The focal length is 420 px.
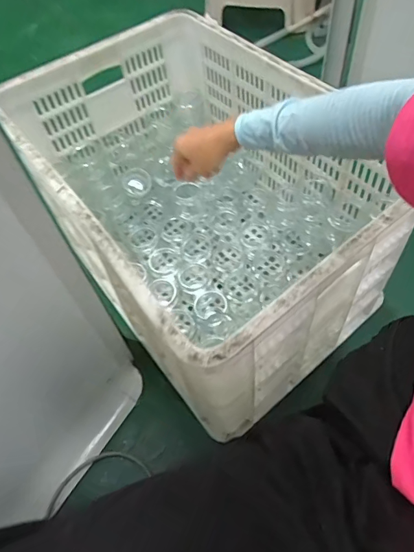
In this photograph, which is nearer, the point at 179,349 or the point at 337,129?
the point at 337,129

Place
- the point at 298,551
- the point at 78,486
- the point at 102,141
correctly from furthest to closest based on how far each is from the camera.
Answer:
the point at 102,141, the point at 78,486, the point at 298,551

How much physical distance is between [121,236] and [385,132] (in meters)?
0.641

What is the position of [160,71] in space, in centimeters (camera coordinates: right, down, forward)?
(-9.7, -42.7, 82.2)

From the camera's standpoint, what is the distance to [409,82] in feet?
1.067

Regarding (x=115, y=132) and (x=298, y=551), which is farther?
(x=115, y=132)

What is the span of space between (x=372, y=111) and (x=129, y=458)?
620 millimetres

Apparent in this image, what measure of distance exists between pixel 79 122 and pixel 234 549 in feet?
2.391

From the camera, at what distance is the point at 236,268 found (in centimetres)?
86.1

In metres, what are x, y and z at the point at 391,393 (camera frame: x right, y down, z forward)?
(0.166, 0.103, 0.386)

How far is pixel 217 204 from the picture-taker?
0.894 m

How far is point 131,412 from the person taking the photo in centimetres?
74.3

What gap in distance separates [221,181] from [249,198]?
10.0cm

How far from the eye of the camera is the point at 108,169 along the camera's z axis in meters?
0.872

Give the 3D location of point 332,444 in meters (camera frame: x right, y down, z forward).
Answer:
(0.114, 0.149, 0.395)

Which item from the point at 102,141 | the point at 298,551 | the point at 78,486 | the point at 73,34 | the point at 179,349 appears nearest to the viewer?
the point at 298,551

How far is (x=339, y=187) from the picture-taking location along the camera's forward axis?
0.720 m

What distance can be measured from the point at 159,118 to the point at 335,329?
571 mm

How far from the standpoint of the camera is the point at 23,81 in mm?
669

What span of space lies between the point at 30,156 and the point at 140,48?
13.75 inches

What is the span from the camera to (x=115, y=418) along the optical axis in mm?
734

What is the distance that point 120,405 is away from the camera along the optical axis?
0.741 meters

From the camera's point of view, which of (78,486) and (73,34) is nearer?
(78,486)
